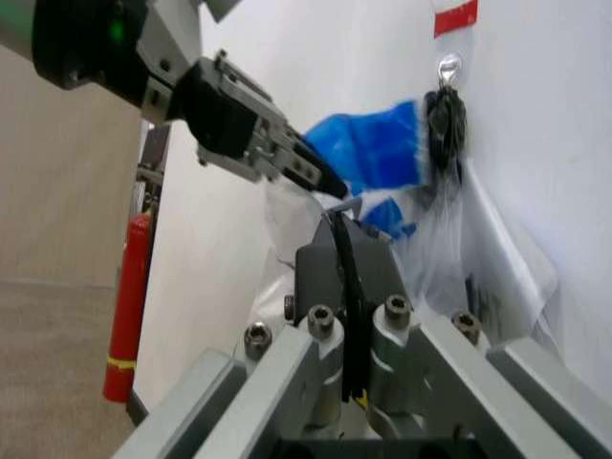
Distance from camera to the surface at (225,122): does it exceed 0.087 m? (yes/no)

yes

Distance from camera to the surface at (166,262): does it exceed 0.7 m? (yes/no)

yes

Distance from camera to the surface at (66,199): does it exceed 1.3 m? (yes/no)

yes

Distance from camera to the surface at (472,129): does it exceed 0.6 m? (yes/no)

no

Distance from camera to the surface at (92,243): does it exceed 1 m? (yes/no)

yes

